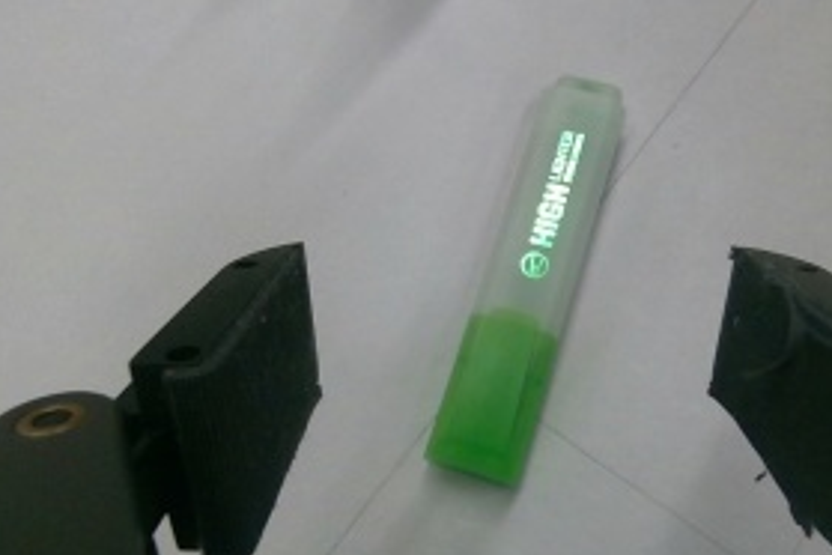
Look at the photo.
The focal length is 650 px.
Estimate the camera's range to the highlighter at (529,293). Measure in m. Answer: 0.169 m.
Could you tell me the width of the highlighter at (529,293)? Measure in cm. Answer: 2.5 cm.
